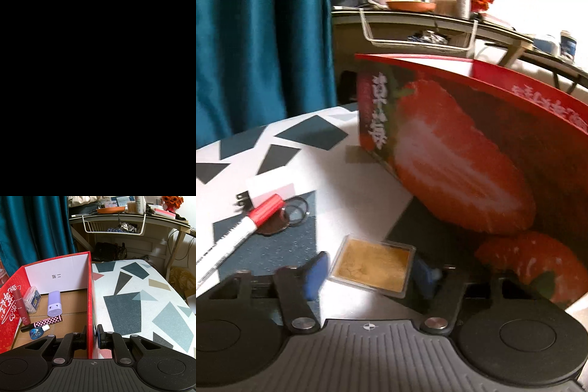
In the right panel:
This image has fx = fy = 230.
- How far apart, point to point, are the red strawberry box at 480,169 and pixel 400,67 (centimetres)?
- 10.8 cm
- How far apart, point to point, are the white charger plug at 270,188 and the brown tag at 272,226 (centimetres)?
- 3.7 cm
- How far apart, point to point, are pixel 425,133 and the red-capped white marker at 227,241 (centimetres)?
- 18.5 cm
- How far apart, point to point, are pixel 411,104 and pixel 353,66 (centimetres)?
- 104.4 cm
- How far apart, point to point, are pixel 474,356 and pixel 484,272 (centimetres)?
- 12.7 cm
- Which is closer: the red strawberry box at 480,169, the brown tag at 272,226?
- the red strawberry box
